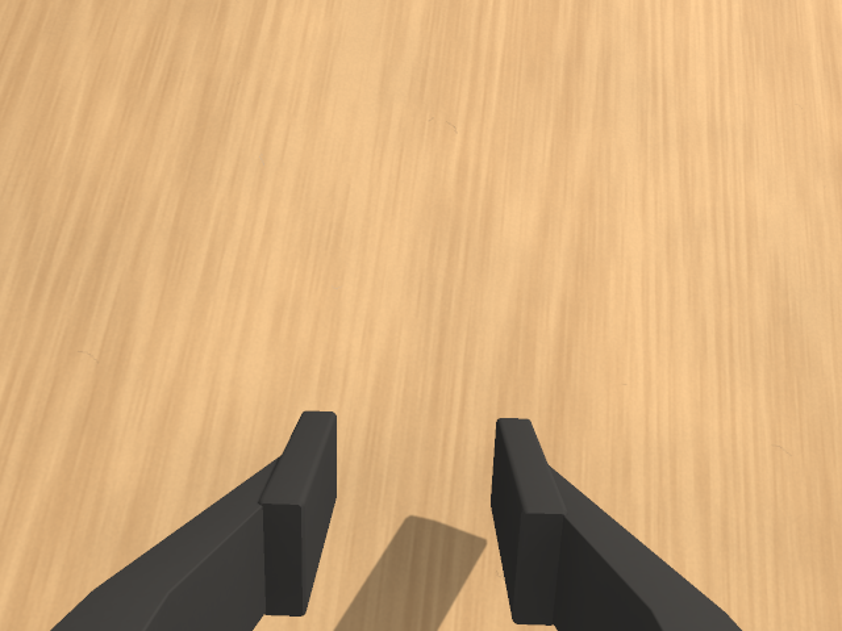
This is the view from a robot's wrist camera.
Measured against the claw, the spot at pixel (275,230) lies left.
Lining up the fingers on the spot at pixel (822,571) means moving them 9 cm right and 3 cm down.
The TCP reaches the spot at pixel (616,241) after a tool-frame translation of 5 cm right, 4 cm up and 4 cm forward.
